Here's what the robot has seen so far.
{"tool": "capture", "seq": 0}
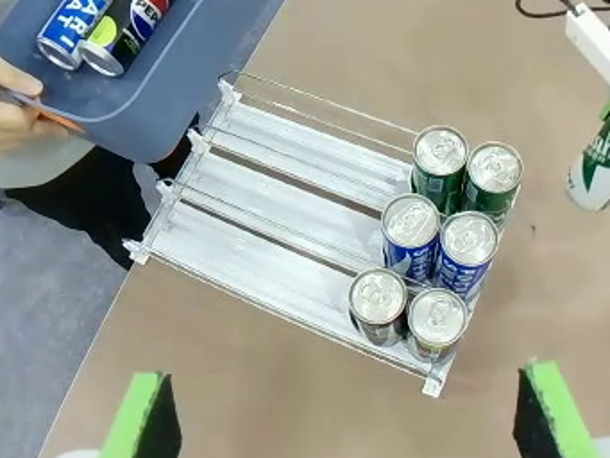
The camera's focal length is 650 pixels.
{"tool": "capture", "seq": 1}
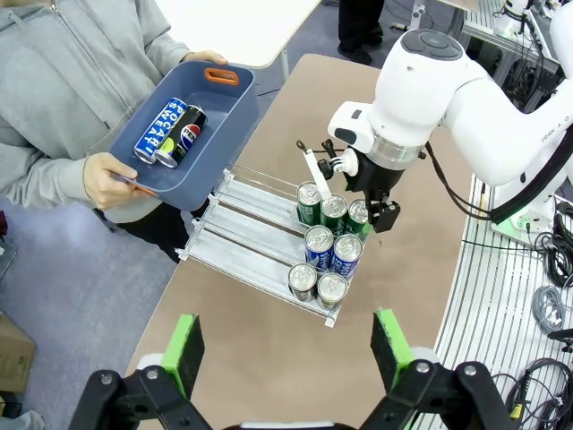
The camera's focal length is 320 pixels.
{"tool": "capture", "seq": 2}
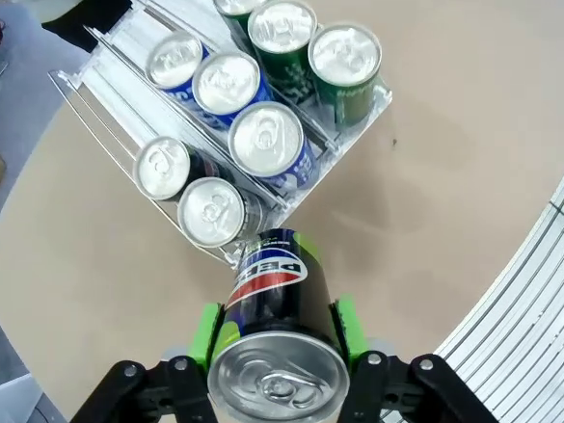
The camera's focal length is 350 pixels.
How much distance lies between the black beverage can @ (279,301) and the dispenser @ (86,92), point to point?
About 0.463 m.
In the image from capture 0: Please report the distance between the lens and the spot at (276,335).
About 0.689 m.
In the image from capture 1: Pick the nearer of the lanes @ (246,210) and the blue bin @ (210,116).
The blue bin.
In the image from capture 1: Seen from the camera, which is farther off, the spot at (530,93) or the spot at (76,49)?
The spot at (530,93).
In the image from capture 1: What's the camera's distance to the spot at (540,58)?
About 1.187 m.
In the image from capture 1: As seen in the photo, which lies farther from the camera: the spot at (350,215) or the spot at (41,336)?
The spot at (41,336).
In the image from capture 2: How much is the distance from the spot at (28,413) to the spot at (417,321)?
About 2.152 m.
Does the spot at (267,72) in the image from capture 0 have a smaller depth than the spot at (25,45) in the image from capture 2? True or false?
True.
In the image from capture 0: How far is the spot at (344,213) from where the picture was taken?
About 0.721 m.
